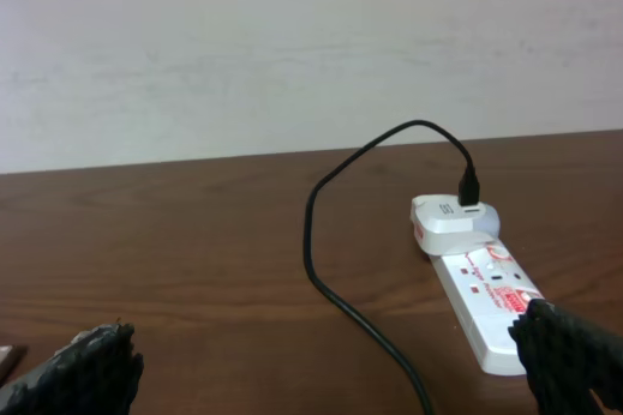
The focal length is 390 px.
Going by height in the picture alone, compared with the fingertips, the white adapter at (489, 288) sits higher.
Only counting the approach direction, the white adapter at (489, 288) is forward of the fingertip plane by 18 centimetres.
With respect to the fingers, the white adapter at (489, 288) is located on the right.
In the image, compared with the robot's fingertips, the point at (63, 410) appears lower.
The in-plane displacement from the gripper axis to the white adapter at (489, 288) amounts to 14 centimetres to the right and 11 centimetres down.
